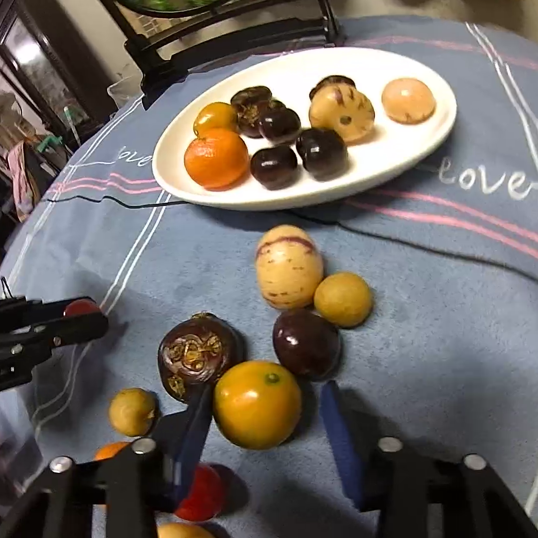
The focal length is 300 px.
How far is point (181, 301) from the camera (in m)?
0.19
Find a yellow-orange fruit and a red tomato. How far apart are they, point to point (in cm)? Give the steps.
Yellow-orange fruit: at (257, 404), depth: about 10.5 cm
Red tomato: at (202, 493), depth: about 11.0 cm
Difference in the image plane: about 5.2 cm
Depth difference = 11.0 - 10.5 = 0.5 cm
Total distance = sqrt(difference in the image plane^2 + depth difference^2) = sqrt(5.2^2 + 0.5^2) = 5.2 cm
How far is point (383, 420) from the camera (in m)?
0.12
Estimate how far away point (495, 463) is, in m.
0.09
